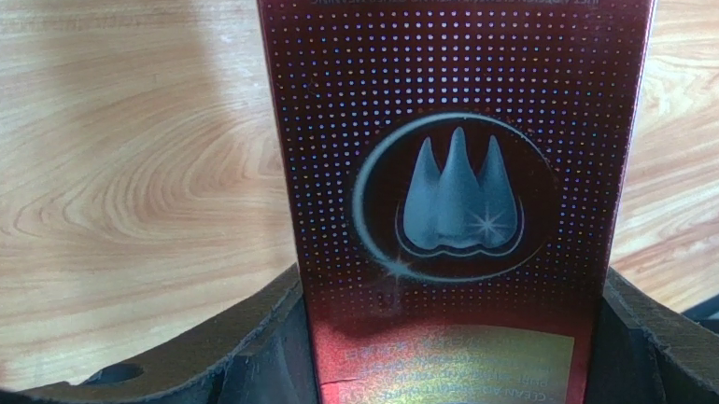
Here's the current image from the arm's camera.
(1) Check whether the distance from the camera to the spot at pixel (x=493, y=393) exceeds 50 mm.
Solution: yes
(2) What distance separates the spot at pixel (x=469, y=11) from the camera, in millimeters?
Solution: about 79 mm
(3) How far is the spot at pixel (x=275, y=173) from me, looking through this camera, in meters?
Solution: about 0.256 m
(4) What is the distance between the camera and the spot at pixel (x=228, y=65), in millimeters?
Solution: about 235 mm
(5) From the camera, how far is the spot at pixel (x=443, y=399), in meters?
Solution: about 0.120 m
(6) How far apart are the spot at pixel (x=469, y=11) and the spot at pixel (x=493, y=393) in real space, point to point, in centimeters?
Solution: about 7.5 cm
